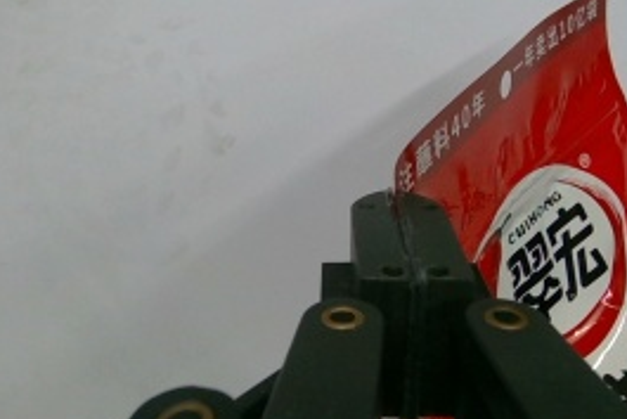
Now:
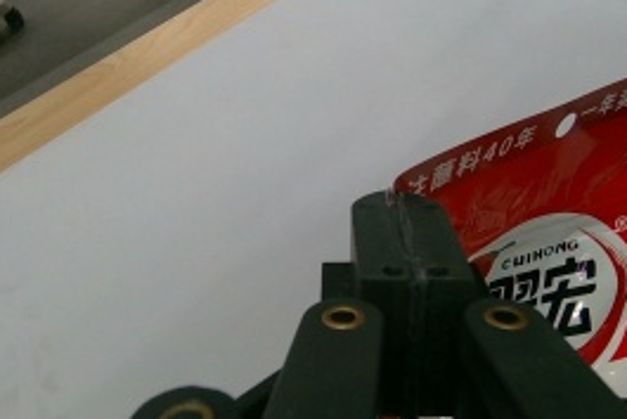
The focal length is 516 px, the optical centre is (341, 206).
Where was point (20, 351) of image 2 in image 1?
[186, 78]
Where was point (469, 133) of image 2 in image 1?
out of view
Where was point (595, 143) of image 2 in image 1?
moved
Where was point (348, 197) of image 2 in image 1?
[531, 6]
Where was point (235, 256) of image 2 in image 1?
[410, 35]
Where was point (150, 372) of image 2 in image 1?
[322, 115]
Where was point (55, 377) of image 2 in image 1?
[223, 104]
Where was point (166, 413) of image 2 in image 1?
on the gripper
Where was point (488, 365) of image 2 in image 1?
on the gripper
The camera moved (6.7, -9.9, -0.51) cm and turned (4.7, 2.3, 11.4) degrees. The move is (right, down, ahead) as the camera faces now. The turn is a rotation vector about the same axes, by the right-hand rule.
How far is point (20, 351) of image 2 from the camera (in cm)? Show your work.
In image 1: (186, 78)
Lens distortion: small
Without the rotation = (186, 78) rotated by (-4.7, -2.3, -11.4) degrees = (147, 155)
Parallax in y = 155 - 351 = -196 px
Pixels from centre = 155 - 206 = -51 px
Depth = (focal length * move down - pixels from centre * move ahead) / parallax = (516 * (-9.9) - (-51) * (-0.51)) / (-196) = (-5108.4 - 26.01) / (-196) = -5134.41 / (-196) = 26.2 cm
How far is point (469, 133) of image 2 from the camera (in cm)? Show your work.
In image 1: out of view, so can't triangulate
Estimated depth ~ 32.0 cm
